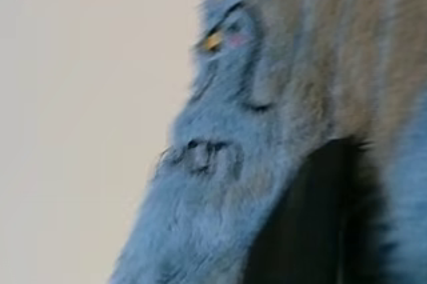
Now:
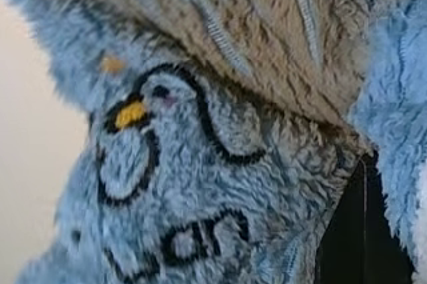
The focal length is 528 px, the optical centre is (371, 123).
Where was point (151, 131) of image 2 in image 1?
moved
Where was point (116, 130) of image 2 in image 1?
moved
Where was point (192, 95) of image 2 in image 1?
moved
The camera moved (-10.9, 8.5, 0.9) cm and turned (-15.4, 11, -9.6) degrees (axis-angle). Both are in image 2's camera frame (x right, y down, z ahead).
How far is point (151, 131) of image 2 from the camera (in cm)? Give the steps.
In image 1: it moved, so can't triangulate
Estimated depth ~ 13.2 cm
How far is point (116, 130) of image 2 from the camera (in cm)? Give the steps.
In image 1: it moved, so can't triangulate
Estimated depth ~ 13.5 cm
